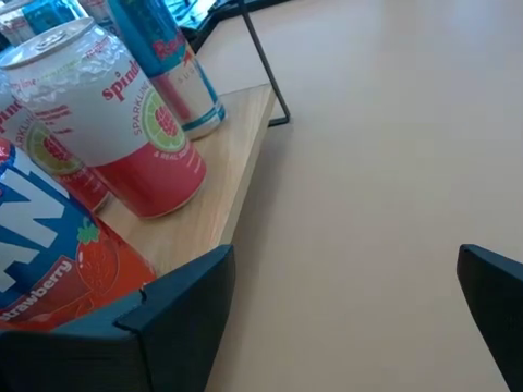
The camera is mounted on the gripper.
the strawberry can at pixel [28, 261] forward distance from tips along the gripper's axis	3 cm.
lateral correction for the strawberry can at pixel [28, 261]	Left.
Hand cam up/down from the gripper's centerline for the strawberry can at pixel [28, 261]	Down.
